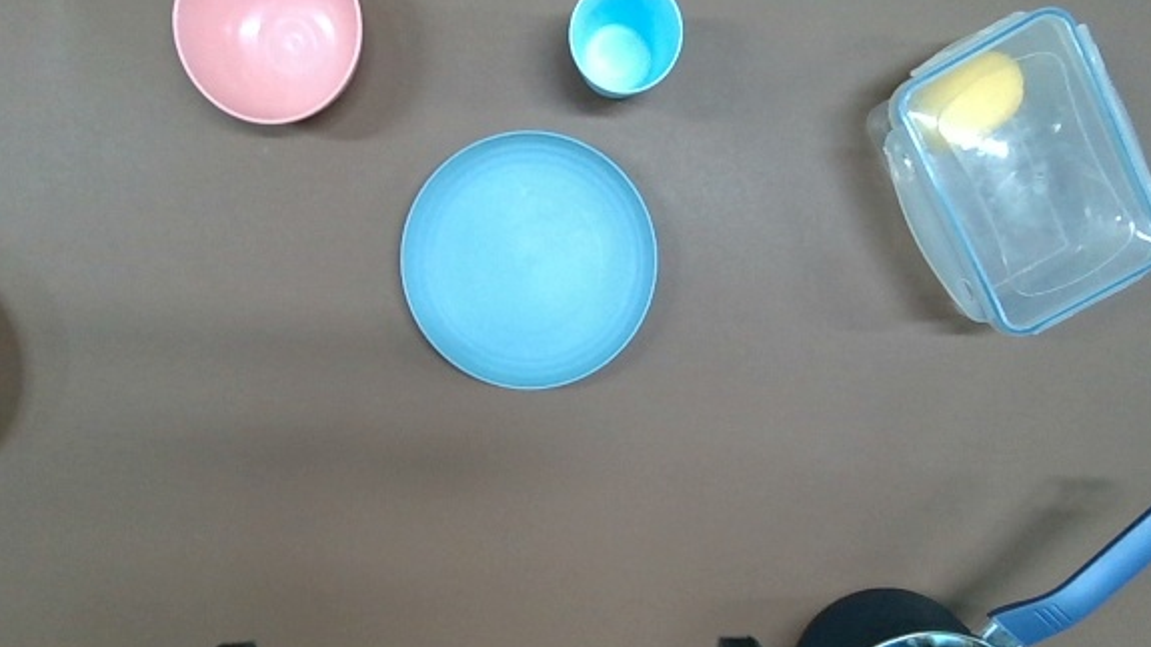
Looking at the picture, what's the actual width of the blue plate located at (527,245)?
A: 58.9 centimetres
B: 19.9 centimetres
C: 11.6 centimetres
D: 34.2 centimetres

B: 19.9 centimetres

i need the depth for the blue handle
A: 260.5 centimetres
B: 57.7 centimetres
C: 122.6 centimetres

B: 57.7 centimetres

